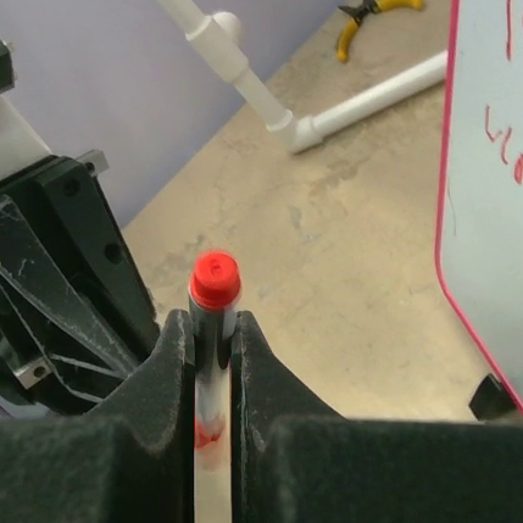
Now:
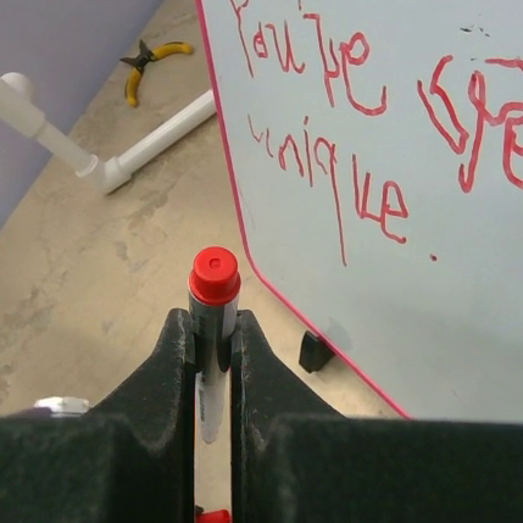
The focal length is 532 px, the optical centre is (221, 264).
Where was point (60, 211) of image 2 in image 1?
[242, 161]
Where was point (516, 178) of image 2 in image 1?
out of view
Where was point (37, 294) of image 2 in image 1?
[202, 241]
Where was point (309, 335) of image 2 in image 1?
[490, 378]
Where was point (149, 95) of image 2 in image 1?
[362, 52]
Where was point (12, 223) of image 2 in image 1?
[195, 164]
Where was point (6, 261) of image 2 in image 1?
[181, 200]
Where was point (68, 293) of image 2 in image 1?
[232, 248]
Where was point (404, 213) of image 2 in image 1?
out of view
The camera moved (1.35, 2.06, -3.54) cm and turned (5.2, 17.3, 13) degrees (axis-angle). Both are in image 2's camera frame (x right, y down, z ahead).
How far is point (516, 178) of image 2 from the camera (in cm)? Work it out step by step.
Same point in image 1: out of view, so can't triangulate
Depth by eye ≈ 17.5 cm
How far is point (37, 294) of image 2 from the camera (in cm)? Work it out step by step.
Same point in image 1: (202, 241)
Lens distortion: small
Corrected for the turn = (202, 241) rotated by (-5.2, -17.3, -13) degrees = (36, 314)
Disparity in y = 314 − 294 = 20 px
Pixels from centre = 314 − 264 = 50 px
Depth = (focal length × move down − pixels from centre × move ahead) / disparity = (532 × 2.06 − 50 × (-3.54)) / 20 = (1095.92 − (-177)) / 20 = 1272.92 / 20 = 63.6 cm
